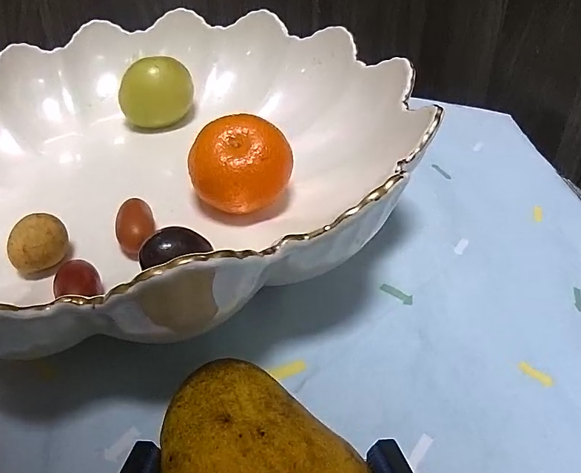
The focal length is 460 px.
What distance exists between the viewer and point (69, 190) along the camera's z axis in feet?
0.74

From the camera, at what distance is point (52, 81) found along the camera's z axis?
0.892ft

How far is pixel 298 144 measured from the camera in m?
0.25

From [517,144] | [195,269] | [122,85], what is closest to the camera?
[195,269]

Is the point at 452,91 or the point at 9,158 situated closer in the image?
the point at 9,158

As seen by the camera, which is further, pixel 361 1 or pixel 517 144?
pixel 361 1

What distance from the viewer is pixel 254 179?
190 millimetres

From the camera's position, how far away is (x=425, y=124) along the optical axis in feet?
0.54

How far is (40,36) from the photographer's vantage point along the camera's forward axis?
384mm

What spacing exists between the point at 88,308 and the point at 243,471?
5.2 cm

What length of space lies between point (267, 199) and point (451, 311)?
0.09 metres

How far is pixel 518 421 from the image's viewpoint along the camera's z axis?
138mm

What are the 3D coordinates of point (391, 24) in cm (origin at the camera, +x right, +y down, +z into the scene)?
(11.0, -23.5, 45.4)

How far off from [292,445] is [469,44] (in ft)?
1.32

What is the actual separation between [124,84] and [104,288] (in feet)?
0.49

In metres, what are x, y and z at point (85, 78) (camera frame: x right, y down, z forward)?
(-0.138, -0.116, 0.282)

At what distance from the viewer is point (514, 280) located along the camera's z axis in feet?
0.63

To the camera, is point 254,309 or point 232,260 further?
point 254,309

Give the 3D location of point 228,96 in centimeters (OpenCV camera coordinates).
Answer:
(-3.9, -9.2, 28.6)

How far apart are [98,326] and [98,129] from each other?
208 mm

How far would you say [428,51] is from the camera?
1.405 feet

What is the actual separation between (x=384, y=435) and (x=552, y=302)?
4.28 inches

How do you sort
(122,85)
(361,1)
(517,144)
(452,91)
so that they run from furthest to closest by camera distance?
(361,1) > (452,91) > (517,144) > (122,85)
